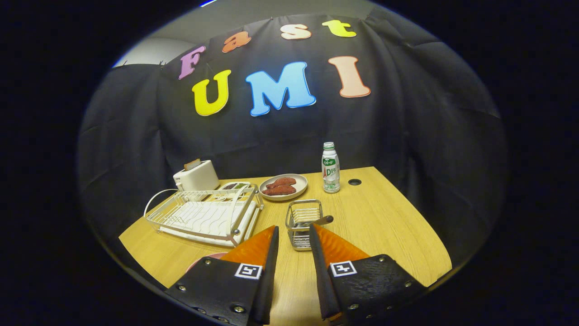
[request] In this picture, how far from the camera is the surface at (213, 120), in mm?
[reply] Depth: 761 mm.
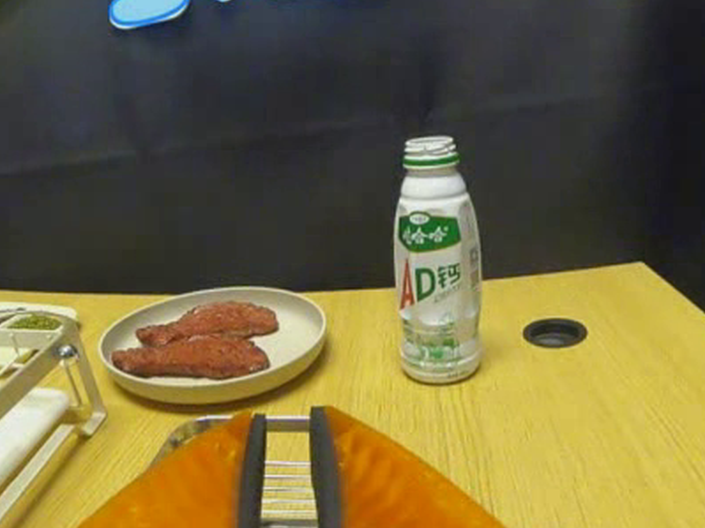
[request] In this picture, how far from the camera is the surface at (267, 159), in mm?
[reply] Depth: 643 mm.
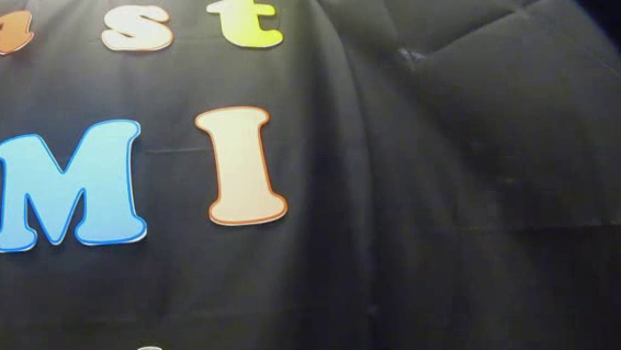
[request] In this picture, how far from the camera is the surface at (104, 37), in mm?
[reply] Depth: 792 mm.
